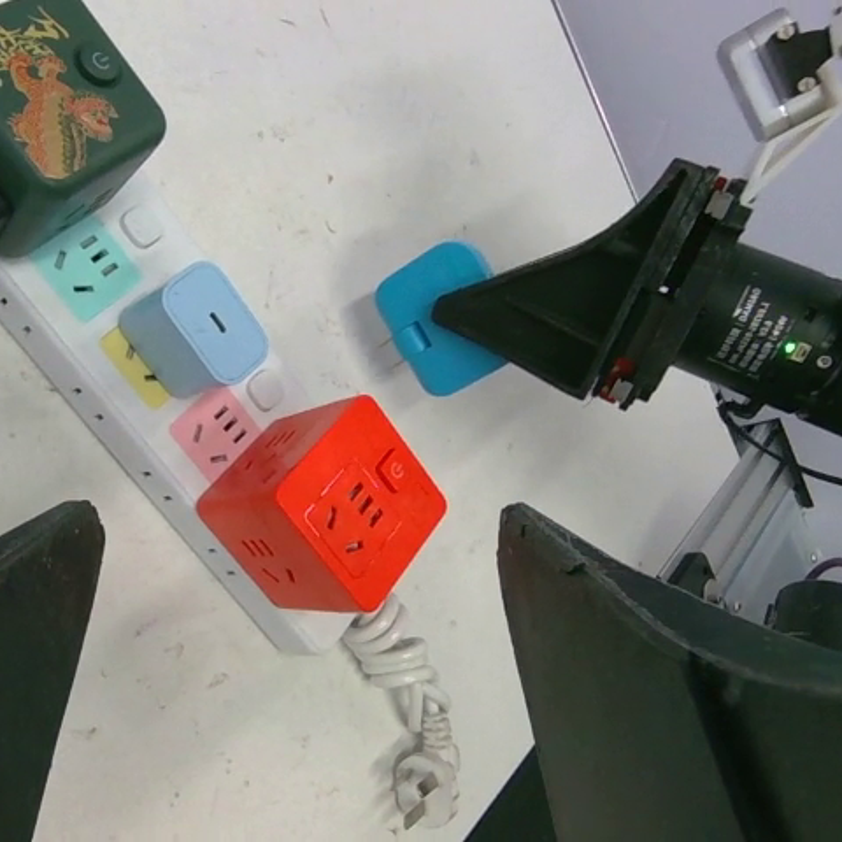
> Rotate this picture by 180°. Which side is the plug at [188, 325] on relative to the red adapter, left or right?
right
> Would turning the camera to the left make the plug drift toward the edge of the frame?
no
